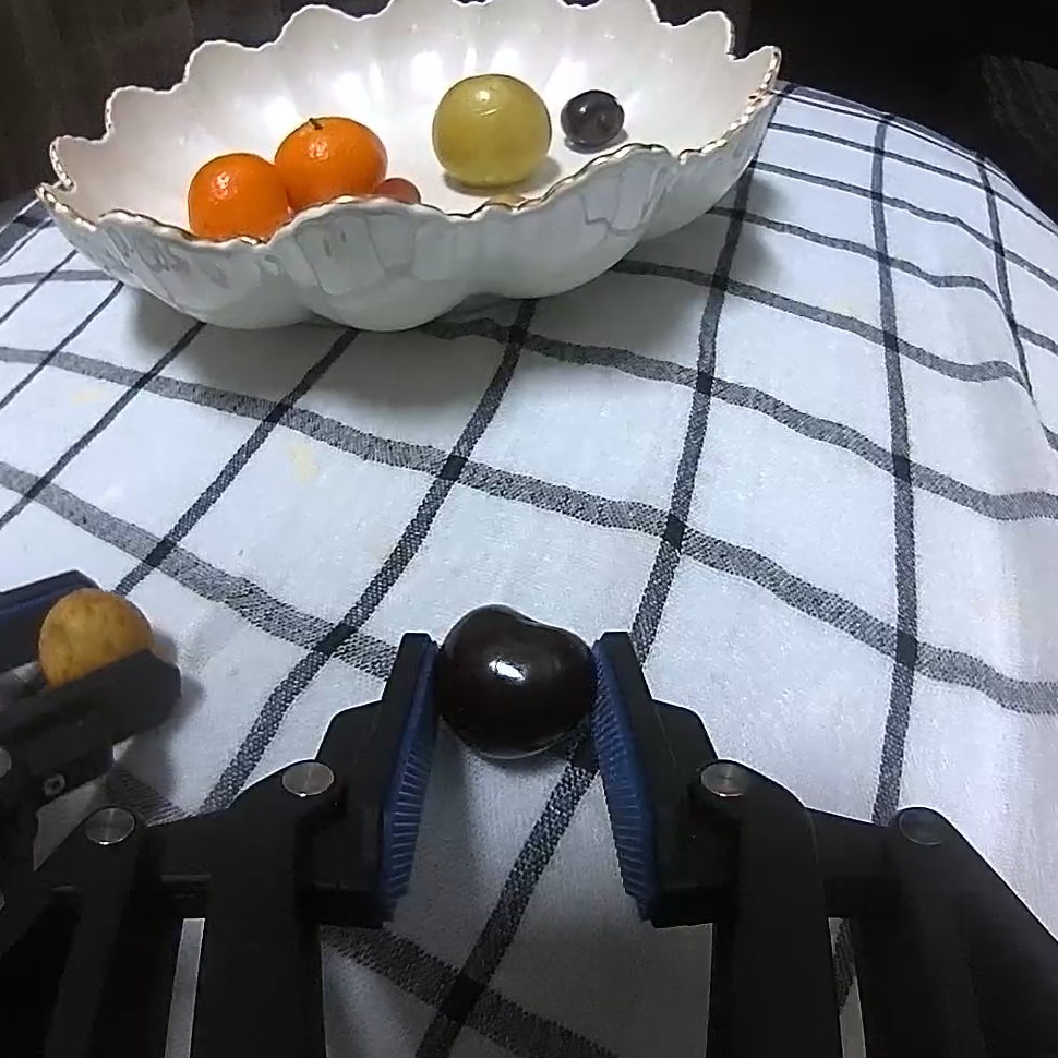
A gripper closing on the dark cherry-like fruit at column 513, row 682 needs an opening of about 0.03 m.
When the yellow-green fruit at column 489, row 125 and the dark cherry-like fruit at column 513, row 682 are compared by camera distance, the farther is the yellow-green fruit.
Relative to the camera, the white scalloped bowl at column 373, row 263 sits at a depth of 0.14 m.
